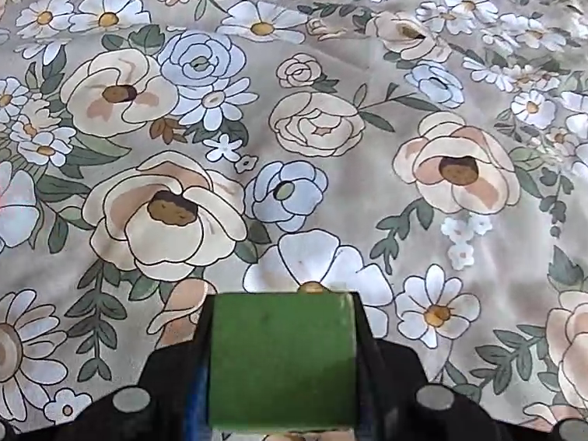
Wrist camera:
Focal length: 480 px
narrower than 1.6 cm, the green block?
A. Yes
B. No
B.
